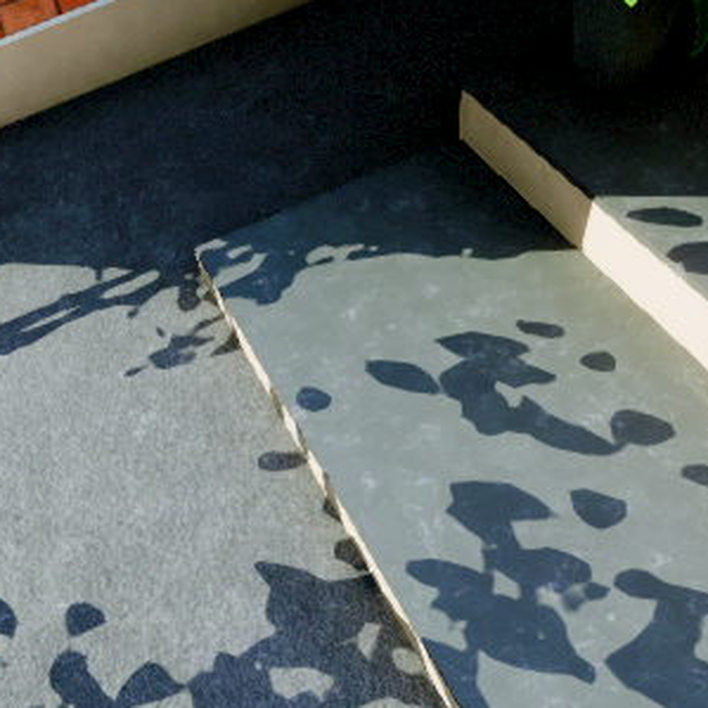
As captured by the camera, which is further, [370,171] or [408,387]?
[370,171]

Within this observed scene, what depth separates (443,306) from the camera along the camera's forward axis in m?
2.35

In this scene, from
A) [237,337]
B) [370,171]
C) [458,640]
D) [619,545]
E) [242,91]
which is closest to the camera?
[458,640]

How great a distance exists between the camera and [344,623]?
187cm

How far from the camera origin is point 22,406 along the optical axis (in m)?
2.39

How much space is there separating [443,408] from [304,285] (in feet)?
2.10

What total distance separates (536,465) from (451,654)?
547 mm

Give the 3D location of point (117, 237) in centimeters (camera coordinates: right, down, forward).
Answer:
(-92, -44, 291)

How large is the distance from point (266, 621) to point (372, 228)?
4.37 feet

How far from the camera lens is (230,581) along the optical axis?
195 cm

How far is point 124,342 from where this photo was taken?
100 inches

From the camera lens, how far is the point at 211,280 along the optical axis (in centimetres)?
253

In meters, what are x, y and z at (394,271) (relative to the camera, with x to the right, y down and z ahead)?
(0.11, -0.24, 2.46)

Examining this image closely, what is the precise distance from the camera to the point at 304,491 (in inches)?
83.8

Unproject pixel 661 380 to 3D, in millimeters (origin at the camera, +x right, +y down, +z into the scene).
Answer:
(778, 86, 2131)

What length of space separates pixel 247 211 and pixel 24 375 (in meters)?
1.04

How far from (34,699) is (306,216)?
5.72 feet

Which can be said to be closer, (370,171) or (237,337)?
(237,337)

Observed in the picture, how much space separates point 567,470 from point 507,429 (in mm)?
179

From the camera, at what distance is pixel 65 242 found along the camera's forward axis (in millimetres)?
2914

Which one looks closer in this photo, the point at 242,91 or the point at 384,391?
the point at 384,391

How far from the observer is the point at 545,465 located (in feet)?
6.48

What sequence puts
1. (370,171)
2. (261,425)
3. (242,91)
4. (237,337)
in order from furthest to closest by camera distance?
(242,91)
(370,171)
(237,337)
(261,425)
